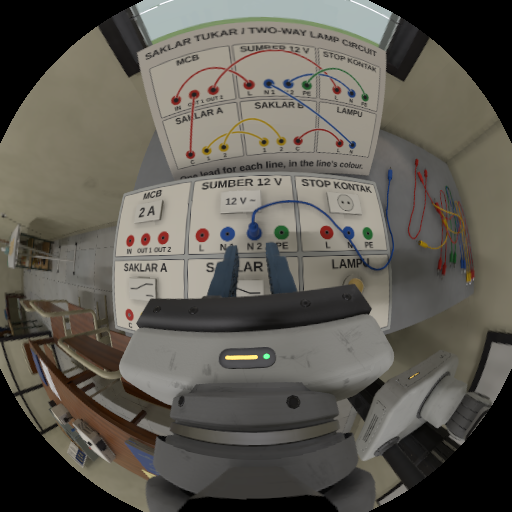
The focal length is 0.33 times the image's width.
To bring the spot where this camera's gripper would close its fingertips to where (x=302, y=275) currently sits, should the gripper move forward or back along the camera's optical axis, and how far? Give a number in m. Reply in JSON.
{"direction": "forward", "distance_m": 0.060}

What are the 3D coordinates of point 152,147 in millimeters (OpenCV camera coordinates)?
(-283, -297, 332)

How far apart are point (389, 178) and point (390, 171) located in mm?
25

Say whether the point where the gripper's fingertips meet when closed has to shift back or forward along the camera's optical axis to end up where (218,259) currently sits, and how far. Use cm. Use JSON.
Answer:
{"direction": "forward", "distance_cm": 6.6}

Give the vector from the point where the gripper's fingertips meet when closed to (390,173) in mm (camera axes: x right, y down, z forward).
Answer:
(340, -203, 126)

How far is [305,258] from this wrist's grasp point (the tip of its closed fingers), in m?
0.10

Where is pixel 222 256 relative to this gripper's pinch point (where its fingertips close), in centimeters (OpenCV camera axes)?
(-4.3, 0.4, 6.6)

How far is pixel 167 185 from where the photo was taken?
0.820 feet

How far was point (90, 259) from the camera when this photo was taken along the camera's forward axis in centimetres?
113.8

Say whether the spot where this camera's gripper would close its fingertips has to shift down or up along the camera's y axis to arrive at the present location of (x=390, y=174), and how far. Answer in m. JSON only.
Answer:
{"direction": "up", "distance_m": 0.199}

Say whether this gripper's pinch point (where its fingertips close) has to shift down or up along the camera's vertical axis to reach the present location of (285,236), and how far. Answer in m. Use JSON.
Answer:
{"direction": "up", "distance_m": 0.024}

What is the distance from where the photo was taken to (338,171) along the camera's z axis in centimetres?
29.3

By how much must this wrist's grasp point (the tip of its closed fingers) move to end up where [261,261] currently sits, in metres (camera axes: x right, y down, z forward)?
(0.011, 0.011, 0.064)

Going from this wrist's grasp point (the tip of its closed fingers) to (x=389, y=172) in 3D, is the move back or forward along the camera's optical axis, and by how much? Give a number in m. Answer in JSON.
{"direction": "forward", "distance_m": 0.128}

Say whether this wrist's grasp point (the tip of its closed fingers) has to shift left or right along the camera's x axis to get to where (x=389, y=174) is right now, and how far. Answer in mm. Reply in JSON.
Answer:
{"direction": "right", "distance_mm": 336}

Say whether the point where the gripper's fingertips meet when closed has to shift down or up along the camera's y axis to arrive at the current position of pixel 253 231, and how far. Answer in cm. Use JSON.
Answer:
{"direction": "up", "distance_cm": 2.7}

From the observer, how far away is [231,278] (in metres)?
0.11

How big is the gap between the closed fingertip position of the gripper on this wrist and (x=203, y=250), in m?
0.10
